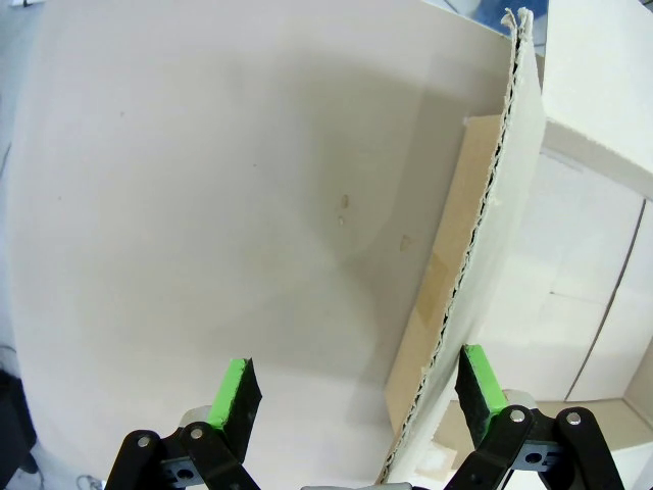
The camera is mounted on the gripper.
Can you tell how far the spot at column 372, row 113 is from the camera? Its depth is about 25.8 centimeters.
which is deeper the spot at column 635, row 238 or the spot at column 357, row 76 Farther: the spot at column 635, row 238
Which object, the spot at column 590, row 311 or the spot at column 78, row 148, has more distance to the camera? The spot at column 590, row 311 is more distant.
